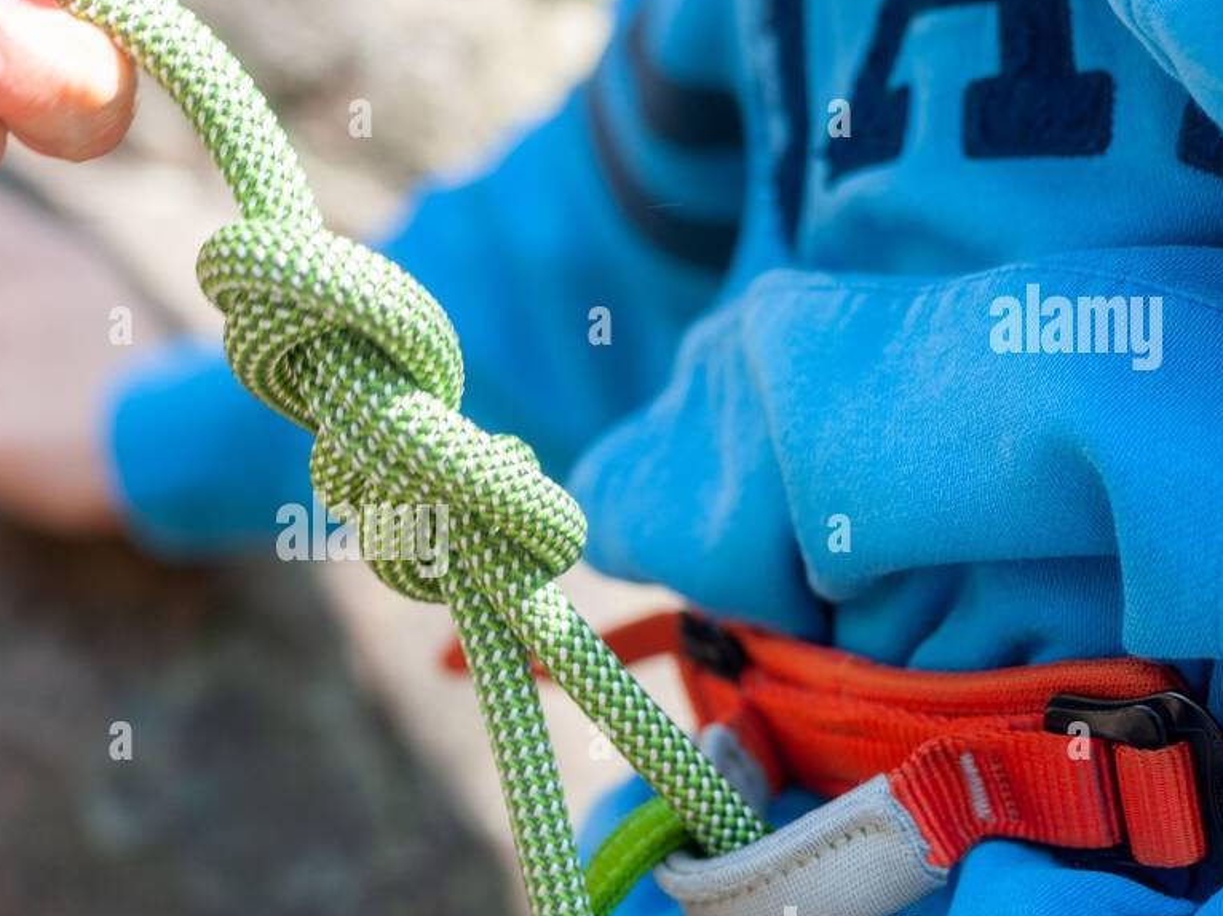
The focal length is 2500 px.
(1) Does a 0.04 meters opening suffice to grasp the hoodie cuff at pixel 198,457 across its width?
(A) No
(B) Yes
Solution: A
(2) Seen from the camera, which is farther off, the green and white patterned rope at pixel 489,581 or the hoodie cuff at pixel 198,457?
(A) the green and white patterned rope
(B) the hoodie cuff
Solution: B
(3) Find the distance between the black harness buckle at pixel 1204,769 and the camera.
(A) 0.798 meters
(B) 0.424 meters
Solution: B
